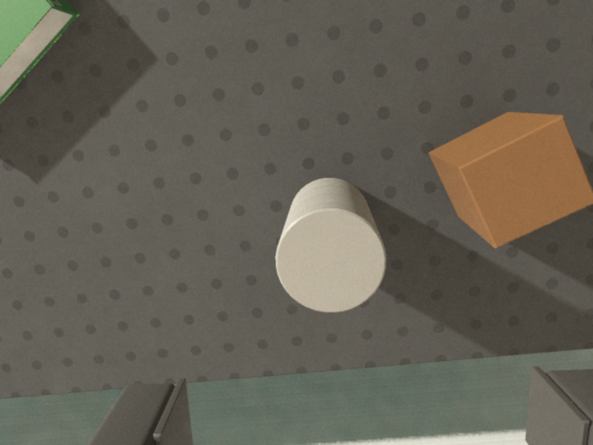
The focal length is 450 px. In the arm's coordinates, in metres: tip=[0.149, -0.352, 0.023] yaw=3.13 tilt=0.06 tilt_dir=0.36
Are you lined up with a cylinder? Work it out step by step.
Cylinder: at (330, 248)
Going straight down, the gripper lands at: (340, 242)
Offset right in the picture ≈ -0.004 m
Offset up in the picture ≈ -0.003 m
Picture right, in the arm's axes = (cos(yaw), sin(yaw)) = (cos(3.13), sin(3.13)) = (-1.000, 0.012)
Picture up, in the arm's axes = (-sin(yaw), cos(yaw)) = (-0.012, -1.000)
Move = offset right × picture right + offset up × picture up = -0.004 × (-1.000, 0.012) + (-0.003) × (-0.012, -1.000) = (0.004, 0.003) m
Target = tip + move = (0.149, -0.352) + (0.004, 0.003) = (0.153, -0.349) m
Distance to move = √(0.004² + 0.003²) = 0.005 m
Lined up (within 0.02 m)? 0.005 < 0.02, so yes
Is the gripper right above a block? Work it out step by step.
Block: at (513, 175)
Going straight down, the gripper lands at: (340, 242)
Offset right in the picture ≈ 0.085 m
Offset up in the picture ≈ 0.026 m
Picture right, in the arm's axes = (cos(yaw), sin(yaw)) = (cos(3.13), sin(3.13)) = (-1.000, 0.012)
Picture up, in the arm's axes = (-sin(yaw), cos(yaw)) = (-0.012, -1.000)
Move = offset right × picture right + offset up × picture up = 0.085 × (-1.000, 0.012) + 0.026 × (-0.012, -1.000) = (-0.085, -0.025) m
Target = tip + move = (0.149, -0.352) + (-0.085, -0.025) = (0.064, -0.377) m
Distance to move = √((-0.085)² + (-0.025)²) = 0.089 m
Lined up (within 0.02 m)? 0.089 ≥ 0.02, so no
